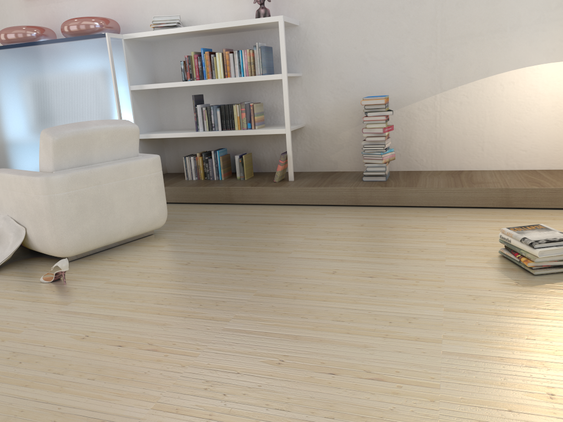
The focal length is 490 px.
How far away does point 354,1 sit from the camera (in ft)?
13.9

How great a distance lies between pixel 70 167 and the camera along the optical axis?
10.1ft

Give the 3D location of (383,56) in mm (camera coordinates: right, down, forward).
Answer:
(896, -1355, 4284)

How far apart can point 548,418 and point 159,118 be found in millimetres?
4526

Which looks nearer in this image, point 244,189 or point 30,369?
point 30,369

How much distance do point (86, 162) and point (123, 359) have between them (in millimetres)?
1648

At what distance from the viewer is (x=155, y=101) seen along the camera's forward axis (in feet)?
16.6

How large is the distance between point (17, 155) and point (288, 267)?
3.70 meters

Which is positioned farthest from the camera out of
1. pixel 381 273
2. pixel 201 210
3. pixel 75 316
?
pixel 201 210

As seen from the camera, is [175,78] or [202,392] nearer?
[202,392]

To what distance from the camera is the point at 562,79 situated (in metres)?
3.90

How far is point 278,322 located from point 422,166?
2.78m

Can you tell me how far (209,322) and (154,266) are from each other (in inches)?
34.7

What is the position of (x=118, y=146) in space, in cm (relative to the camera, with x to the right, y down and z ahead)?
(-110, -43, 329)

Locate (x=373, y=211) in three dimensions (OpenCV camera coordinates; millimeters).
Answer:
(716, 2, 3812)

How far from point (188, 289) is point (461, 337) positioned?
53.1 inches

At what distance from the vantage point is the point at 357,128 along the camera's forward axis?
4.52 meters

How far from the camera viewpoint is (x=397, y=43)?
4220 millimetres

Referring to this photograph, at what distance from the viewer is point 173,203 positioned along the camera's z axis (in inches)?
179

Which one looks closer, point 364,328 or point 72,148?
point 364,328

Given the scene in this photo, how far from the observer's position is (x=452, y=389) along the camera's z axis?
1.59m

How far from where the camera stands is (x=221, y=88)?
4.85 m

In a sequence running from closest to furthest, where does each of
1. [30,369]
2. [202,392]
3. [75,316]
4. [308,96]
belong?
[202,392], [30,369], [75,316], [308,96]
